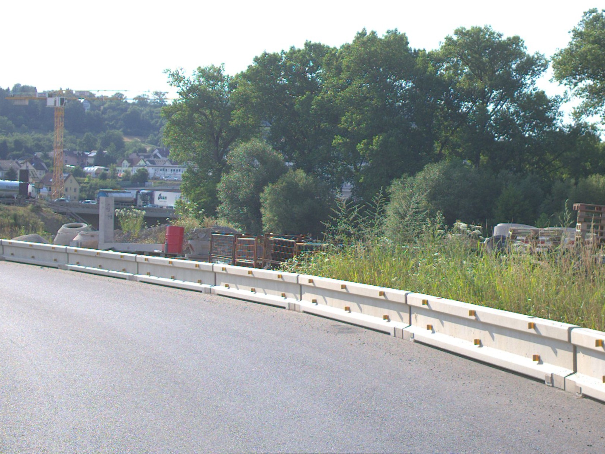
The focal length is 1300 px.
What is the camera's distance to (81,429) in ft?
29.0

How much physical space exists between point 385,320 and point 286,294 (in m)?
4.04

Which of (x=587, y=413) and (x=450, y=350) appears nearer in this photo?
(x=587, y=413)

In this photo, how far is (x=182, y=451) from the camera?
807 centimetres

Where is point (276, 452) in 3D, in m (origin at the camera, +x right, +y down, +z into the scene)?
(-0.16, 1.38, 7.97)

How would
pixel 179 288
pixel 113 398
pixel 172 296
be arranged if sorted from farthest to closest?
pixel 179 288
pixel 172 296
pixel 113 398

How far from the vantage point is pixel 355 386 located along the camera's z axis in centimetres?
1098

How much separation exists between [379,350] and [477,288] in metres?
1.26

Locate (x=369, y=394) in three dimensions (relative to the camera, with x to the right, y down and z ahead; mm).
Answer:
(539, 1343, 10433)

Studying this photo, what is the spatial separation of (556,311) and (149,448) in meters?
4.80

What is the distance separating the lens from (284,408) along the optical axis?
9691 mm

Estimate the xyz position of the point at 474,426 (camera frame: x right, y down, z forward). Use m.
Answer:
(1.18, 1.36, 8.84)

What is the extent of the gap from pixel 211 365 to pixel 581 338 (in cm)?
368

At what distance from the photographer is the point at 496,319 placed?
1196 centimetres

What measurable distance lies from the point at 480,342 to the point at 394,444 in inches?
172

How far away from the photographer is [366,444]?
831 cm

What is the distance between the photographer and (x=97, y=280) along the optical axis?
84.0ft

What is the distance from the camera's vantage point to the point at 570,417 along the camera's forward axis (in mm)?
9173

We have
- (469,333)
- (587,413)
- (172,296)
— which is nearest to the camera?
(587,413)

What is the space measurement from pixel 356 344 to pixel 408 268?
9.61 ft

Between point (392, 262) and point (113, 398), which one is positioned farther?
point (392, 262)

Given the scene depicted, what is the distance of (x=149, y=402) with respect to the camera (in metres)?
10.2

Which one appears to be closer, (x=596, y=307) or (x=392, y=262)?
(x=596, y=307)
